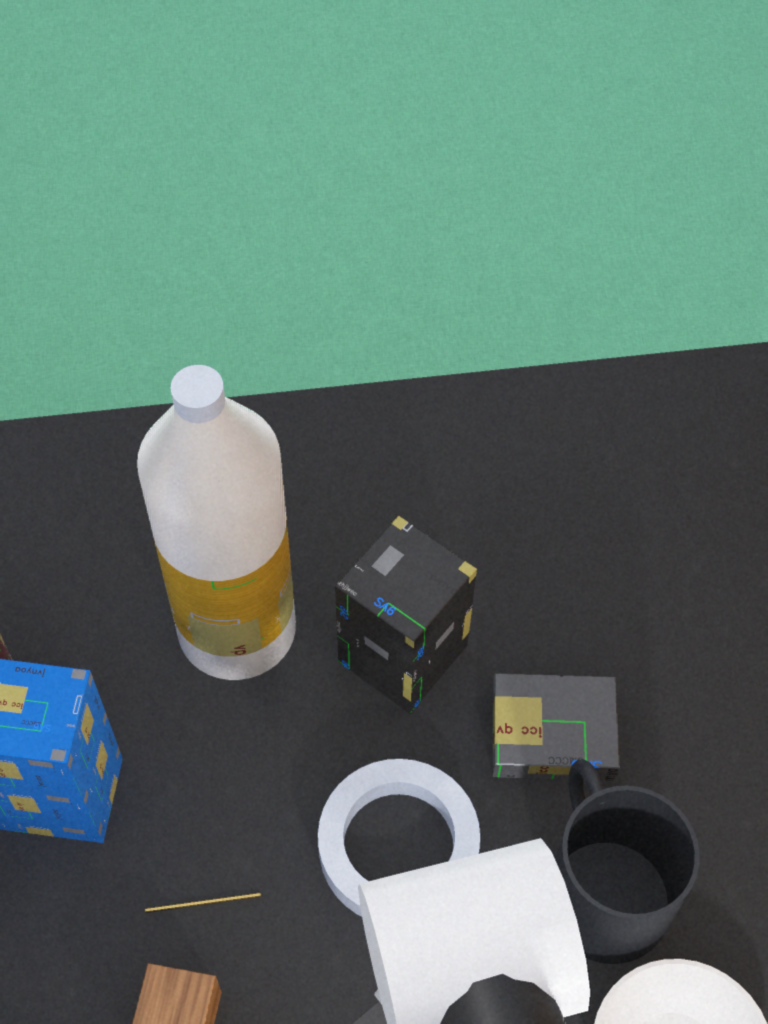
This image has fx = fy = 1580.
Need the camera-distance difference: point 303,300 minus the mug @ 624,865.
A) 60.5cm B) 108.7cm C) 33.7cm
B
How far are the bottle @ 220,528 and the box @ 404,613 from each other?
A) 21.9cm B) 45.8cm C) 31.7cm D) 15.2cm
D
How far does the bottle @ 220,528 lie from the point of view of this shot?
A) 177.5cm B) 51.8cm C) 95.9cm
C
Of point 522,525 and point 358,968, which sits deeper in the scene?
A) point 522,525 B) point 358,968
A
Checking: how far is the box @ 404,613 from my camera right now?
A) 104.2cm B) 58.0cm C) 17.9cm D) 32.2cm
A
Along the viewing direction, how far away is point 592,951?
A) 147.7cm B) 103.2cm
B
